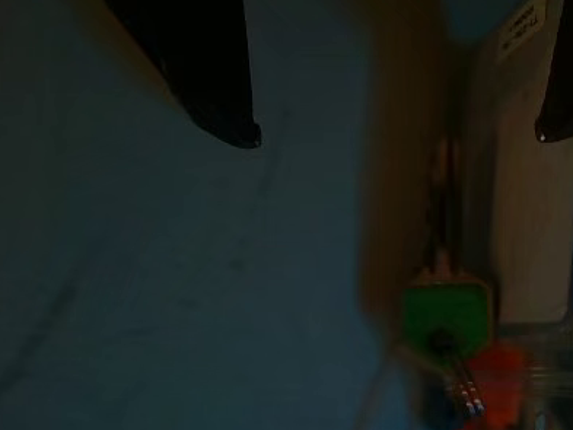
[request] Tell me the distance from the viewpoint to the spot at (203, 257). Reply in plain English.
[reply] Roughly 6.3 inches.
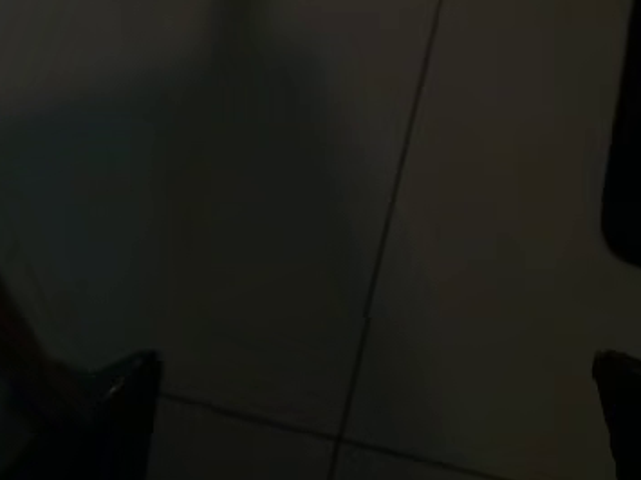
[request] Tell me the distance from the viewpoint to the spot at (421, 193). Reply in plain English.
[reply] Roughly 28.9 inches.
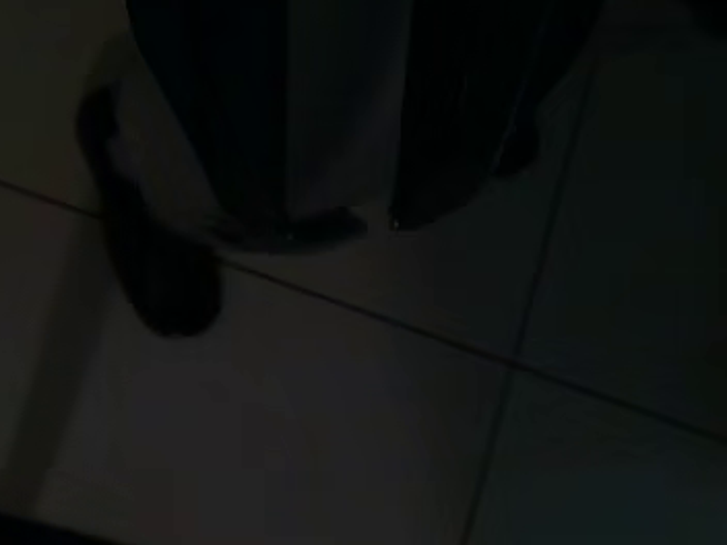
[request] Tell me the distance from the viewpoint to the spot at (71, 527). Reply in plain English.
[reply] Roughly 23.3 inches.
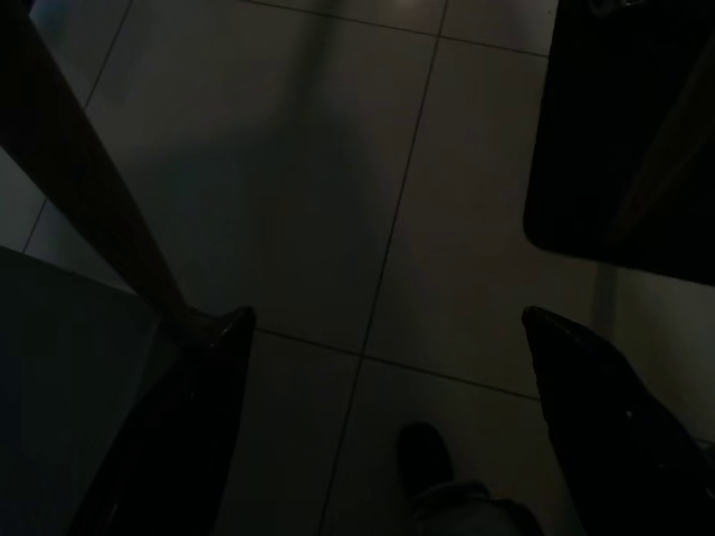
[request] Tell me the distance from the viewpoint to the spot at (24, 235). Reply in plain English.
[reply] Roughly 28.1 inches.
